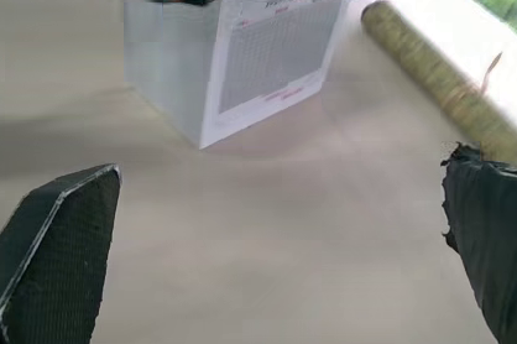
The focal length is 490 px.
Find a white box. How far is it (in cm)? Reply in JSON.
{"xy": [222, 66], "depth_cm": 36.3}
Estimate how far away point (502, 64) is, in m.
0.595
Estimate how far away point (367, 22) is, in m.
0.574
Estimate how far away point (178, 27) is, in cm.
36.6
